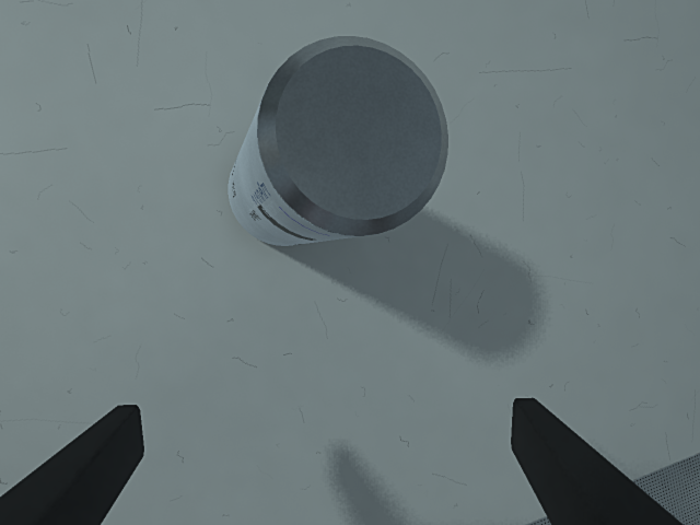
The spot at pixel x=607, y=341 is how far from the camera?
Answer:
approx. 0.324 m
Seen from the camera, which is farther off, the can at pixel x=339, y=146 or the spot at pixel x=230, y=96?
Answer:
the spot at pixel x=230, y=96
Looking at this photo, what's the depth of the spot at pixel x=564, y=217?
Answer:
approx. 0.315 m
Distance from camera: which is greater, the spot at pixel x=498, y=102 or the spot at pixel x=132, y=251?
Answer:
the spot at pixel x=498, y=102
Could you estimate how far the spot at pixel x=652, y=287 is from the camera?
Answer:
approx. 0.333 m
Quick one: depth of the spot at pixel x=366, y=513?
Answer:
approx. 0.284 m
